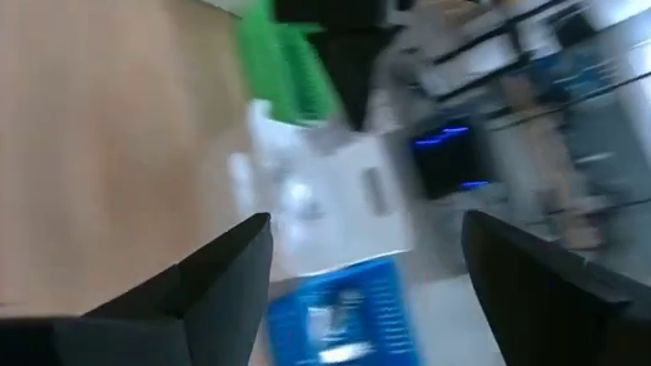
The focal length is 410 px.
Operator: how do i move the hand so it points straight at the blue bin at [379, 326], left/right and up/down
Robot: 3.3 centimeters to the right and 25.4 centimeters down
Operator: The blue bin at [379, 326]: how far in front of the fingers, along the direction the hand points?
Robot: 23.3 centimeters
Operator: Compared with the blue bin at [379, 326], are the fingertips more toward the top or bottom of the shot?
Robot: top
